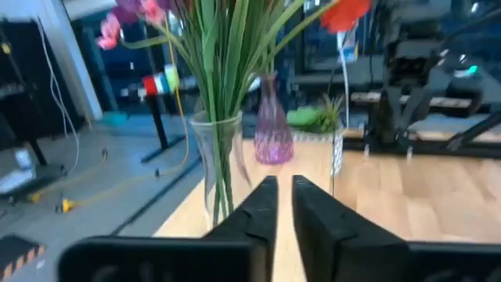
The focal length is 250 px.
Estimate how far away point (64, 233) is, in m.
1.901
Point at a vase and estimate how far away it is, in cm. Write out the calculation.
Position in the image: (274, 144)
Edges: (273, 74), (273, 164)
Size in the image = 164 - 74 = 90 px
Physical size ≈ 14.7 cm
Depth = focal length · physical size / size in the image = 250 · 14.7 / 90 = 40.8 cm
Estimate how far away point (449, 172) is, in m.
0.597
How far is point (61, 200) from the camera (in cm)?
233.7
